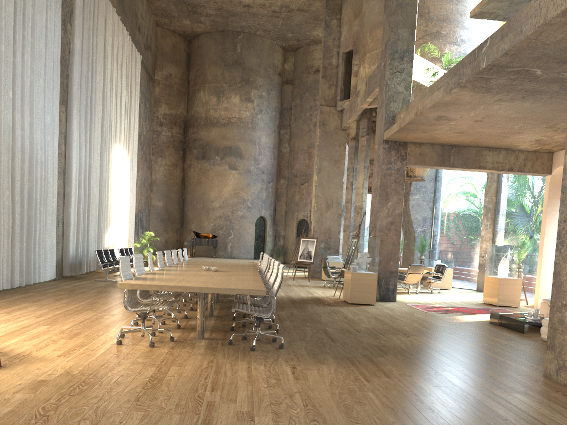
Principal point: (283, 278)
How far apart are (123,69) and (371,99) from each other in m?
9.11

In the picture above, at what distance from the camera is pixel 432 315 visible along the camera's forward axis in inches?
388

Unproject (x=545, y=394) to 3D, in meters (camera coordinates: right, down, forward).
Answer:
(2.46, 1.10, 4.58)

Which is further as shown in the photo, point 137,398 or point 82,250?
point 82,250

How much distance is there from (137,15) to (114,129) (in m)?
6.51

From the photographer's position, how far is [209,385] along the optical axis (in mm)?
4274

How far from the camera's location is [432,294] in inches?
578

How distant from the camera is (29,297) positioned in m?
9.18

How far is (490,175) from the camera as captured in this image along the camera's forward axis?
16.3 meters

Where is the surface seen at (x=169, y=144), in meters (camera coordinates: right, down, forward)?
(-5.82, -6.84, 24.90)

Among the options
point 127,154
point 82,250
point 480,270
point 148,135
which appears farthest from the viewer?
point 148,135

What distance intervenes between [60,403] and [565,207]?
16.8ft

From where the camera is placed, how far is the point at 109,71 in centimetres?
1584

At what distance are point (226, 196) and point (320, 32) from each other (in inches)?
360

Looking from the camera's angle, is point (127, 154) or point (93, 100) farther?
point (127, 154)

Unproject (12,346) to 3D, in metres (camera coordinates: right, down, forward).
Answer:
(-2.96, 0.74, 5.32)

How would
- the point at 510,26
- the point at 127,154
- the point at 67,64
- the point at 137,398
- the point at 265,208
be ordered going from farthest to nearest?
1. the point at 265,208
2. the point at 127,154
3. the point at 67,64
4. the point at 510,26
5. the point at 137,398

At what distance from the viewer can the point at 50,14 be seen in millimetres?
11062

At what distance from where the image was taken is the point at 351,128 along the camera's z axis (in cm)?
1948

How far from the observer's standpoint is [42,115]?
35.8 ft

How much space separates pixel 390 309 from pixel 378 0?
406 inches

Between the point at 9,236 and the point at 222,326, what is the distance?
5.34 meters
